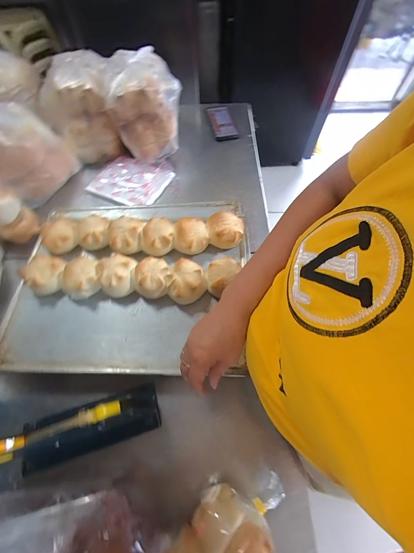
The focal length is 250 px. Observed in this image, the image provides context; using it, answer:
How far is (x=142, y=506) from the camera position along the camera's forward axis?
1.260 feet

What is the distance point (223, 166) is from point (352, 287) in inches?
24.50

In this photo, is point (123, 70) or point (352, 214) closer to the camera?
point (352, 214)

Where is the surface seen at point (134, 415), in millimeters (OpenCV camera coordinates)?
(-118, 228, 409)

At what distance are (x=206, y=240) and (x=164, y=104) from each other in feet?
1.267

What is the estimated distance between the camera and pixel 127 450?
0.392 m

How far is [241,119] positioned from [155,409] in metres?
0.832

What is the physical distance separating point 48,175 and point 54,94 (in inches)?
7.48

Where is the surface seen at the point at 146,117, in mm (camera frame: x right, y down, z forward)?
(-153, -399, 625)

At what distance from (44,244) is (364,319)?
0.560 meters

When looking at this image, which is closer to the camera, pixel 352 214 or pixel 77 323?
pixel 352 214

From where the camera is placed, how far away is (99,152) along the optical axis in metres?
0.690

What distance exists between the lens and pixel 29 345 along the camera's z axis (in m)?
0.451

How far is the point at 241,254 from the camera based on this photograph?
1.726 feet

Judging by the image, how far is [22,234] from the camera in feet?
1.806

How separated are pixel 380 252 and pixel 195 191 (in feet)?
1.849

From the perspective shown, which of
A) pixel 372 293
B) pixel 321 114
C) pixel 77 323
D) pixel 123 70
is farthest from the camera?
pixel 321 114

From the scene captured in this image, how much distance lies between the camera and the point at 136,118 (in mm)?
625

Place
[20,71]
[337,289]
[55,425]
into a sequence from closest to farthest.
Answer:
[337,289] → [55,425] → [20,71]

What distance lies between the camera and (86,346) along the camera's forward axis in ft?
1.467

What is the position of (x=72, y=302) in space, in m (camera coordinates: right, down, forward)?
(-0.261, 0.049, 0.483)

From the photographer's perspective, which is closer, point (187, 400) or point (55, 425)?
point (55, 425)

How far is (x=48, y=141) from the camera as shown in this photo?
0.611m
